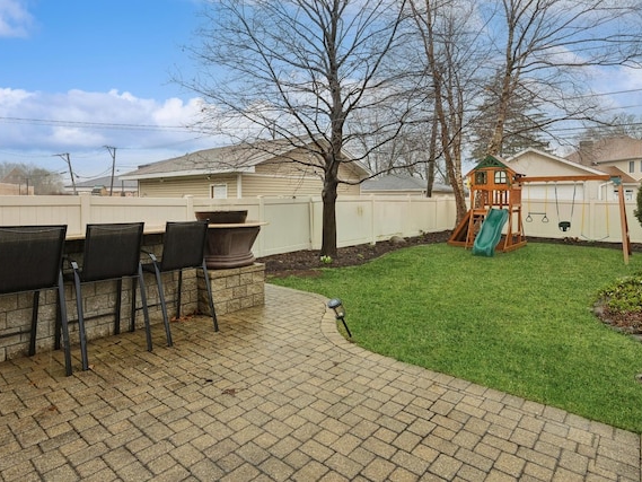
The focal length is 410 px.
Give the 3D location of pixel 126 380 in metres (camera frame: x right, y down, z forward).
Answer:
(-1.38, 0.99, 2.88)

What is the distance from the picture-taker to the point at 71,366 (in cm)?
301

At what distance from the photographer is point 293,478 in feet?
6.23

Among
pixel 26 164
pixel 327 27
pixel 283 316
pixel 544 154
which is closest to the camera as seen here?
pixel 283 316

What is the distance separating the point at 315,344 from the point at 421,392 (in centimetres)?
115

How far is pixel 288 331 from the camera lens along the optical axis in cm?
405

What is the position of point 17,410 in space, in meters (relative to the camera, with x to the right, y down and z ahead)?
(-1.83, 1.02, 2.43)

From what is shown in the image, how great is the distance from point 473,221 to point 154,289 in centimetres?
930

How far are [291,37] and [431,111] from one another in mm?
3358

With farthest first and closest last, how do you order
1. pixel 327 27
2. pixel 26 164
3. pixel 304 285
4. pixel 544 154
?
pixel 26 164, pixel 544 154, pixel 327 27, pixel 304 285

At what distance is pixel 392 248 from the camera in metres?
10.9

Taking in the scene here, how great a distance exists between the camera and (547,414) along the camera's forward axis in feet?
8.30

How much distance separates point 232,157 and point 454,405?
348 inches

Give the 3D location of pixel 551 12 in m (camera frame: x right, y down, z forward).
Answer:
(6.78, -6.71, 12.24)

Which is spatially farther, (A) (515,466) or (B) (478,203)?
(B) (478,203)

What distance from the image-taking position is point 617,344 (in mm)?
3820

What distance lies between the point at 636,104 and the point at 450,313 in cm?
1986

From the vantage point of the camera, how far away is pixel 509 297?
565cm

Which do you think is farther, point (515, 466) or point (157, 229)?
point (157, 229)

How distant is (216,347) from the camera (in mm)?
3584

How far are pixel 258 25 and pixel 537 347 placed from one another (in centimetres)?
701

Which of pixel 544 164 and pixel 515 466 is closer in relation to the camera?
pixel 515 466

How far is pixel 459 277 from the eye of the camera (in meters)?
7.08
